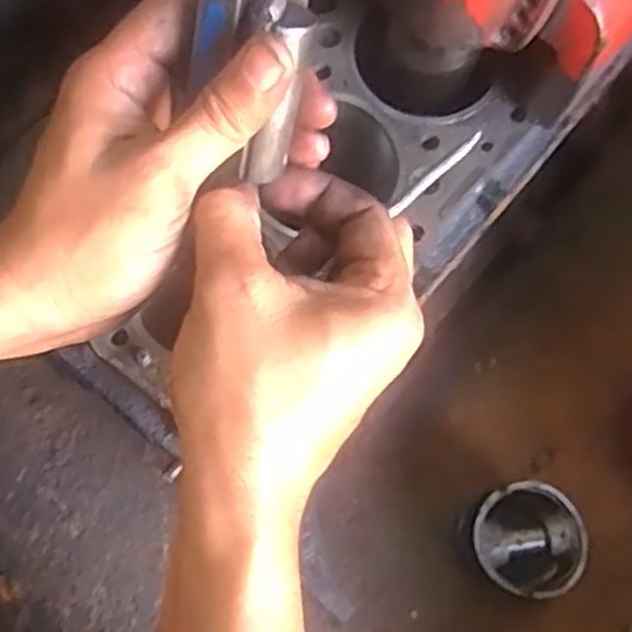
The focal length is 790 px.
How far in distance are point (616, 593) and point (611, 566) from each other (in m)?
0.02

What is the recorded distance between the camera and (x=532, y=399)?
79.4 centimetres

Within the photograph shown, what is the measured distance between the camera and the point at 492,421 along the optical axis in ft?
2.59

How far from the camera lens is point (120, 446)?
0.74 m

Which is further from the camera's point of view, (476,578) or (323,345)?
(476,578)

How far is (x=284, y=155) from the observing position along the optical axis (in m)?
0.29

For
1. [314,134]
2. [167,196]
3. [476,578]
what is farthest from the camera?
[476,578]

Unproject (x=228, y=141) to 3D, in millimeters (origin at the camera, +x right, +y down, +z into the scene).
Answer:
(-29, -55, 257)

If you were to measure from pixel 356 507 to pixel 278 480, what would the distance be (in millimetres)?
515

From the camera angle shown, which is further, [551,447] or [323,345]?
[551,447]

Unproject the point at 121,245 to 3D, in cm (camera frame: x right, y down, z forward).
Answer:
(-6.3, -2.2, 25.4)

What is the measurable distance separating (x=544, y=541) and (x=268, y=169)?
524mm

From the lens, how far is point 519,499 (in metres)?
0.70

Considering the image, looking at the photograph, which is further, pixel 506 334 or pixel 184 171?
pixel 506 334

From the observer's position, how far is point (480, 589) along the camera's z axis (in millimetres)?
732

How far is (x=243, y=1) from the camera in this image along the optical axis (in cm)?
25.4

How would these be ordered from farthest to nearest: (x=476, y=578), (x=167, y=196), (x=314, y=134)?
1. (x=476, y=578)
2. (x=314, y=134)
3. (x=167, y=196)

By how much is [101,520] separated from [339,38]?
18.45 inches

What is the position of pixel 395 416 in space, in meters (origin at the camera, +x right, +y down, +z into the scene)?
(0.074, 0.099, 0.777)

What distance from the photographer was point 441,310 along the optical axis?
721mm

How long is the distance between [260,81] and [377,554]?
0.58m

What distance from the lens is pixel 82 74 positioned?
259 millimetres

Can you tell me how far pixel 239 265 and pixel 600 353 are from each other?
62.3 cm
